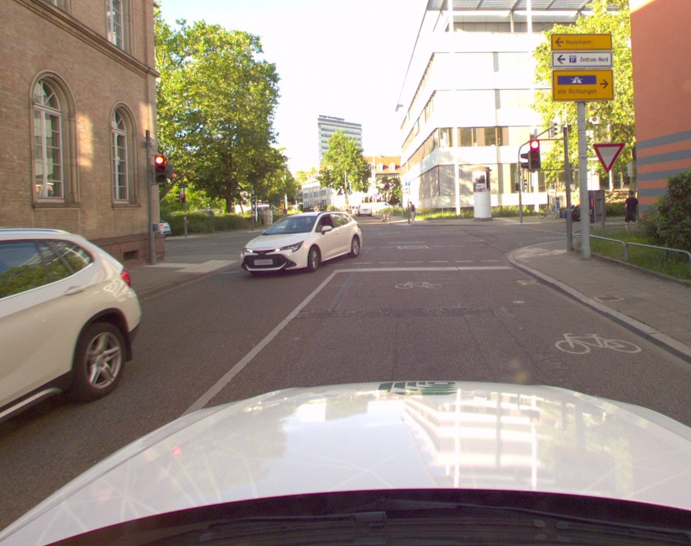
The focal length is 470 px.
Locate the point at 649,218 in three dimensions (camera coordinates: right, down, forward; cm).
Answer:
(643, -108, 902)

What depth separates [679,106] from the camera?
12805 mm

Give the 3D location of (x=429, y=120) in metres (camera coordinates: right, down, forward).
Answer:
(9.28, -16.07, 48.09)

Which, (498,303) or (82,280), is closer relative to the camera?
(82,280)

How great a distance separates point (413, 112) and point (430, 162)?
67.0ft

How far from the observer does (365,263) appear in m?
12.7

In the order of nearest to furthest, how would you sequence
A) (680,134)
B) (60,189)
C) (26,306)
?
(26,306), (60,189), (680,134)

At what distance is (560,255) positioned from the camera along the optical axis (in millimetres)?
11802

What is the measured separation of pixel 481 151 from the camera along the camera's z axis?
44.7m

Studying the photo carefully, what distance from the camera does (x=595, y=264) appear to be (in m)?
9.84

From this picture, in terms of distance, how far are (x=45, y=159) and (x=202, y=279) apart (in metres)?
4.17

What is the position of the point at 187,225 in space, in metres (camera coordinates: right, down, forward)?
(-10.93, -3.52, 35.45)

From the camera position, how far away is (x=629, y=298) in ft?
21.9

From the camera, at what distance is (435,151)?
46.1 meters

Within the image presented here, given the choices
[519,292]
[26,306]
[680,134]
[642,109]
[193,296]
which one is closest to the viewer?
[26,306]

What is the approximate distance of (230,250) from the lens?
19.6 metres

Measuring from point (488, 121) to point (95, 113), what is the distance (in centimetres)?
3959

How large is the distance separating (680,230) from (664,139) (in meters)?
7.79

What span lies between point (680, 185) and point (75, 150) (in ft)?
42.7

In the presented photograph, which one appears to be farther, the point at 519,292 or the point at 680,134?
the point at 680,134

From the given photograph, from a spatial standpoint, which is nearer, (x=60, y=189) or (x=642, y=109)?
(x=60, y=189)

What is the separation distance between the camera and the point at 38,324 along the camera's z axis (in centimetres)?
389

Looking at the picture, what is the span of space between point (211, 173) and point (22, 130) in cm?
4060
